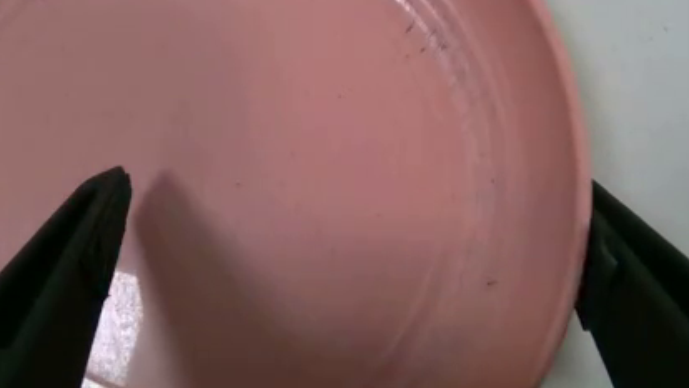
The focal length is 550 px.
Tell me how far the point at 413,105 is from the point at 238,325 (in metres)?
0.065

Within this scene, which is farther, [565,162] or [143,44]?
[143,44]

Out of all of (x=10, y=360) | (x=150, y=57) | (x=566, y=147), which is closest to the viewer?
(x=10, y=360)

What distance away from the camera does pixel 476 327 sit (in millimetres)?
115

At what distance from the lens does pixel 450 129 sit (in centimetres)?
12.3

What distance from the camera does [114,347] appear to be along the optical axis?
12.4 centimetres

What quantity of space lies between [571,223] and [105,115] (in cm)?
10.9

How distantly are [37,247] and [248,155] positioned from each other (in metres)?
0.053

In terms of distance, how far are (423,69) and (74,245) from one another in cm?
8.3

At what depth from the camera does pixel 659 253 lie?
0.095 meters

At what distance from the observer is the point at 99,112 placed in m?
0.131

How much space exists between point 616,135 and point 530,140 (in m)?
0.025

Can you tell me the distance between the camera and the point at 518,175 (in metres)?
0.116

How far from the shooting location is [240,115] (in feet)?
0.425

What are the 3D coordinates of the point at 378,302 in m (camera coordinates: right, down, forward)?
(0.007, 0.024, 0.123)

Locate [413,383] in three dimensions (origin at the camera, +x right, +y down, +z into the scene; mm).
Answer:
(14, 41, 117)

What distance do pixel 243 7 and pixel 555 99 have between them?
0.074 m

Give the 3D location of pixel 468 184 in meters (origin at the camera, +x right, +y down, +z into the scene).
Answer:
(0.026, -0.002, 0.121)

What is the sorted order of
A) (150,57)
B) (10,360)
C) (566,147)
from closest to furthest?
(10,360) < (566,147) < (150,57)

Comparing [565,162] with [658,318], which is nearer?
[658,318]

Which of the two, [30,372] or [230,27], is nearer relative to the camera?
[30,372]

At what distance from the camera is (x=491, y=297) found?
11.6 centimetres

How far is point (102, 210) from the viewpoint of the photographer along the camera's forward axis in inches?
4.03
